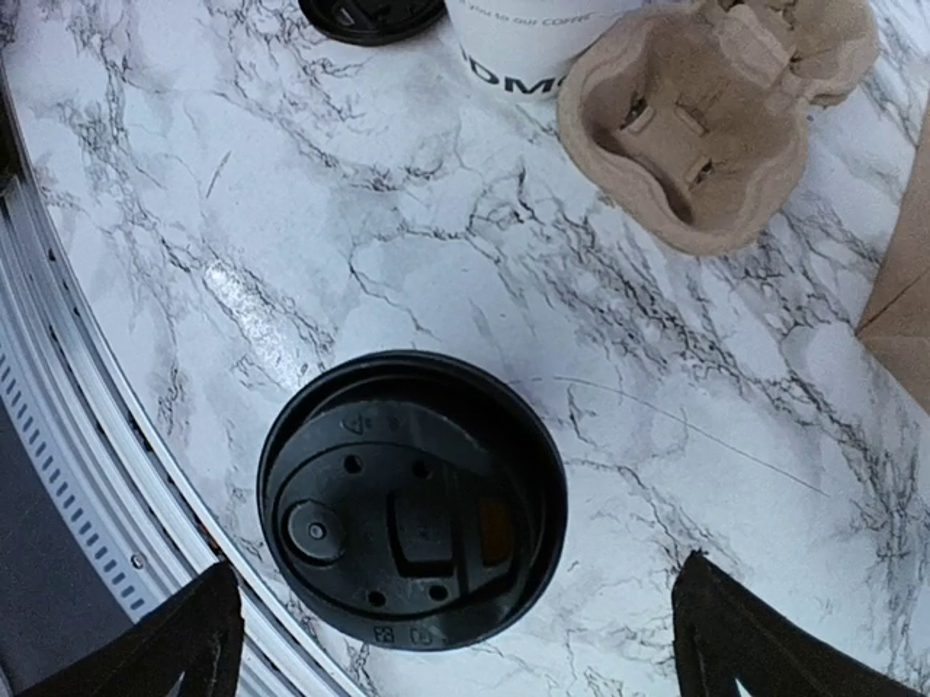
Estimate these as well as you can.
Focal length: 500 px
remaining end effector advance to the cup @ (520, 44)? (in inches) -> Still 5.6 in.
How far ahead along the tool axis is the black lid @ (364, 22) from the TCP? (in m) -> About 0.227 m.
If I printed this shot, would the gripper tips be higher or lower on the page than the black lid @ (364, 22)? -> In the shot, the gripper tips appear lower than the black lid @ (364, 22).
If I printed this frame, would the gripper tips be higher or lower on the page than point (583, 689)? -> In the frame, the gripper tips appear higher than point (583, 689).
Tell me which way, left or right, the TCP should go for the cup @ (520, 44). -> Going by the photo, right.
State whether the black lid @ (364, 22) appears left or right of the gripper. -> Easy: left.
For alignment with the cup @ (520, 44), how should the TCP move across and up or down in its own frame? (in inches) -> The alignment correction needed for the cup @ (520, 44) in the gripper frame is 1.0 in to the right and 4.6 in up.
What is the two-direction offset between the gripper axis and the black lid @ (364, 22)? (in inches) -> It's 1.9 in to the left and 5.7 in up in the gripper's frame.
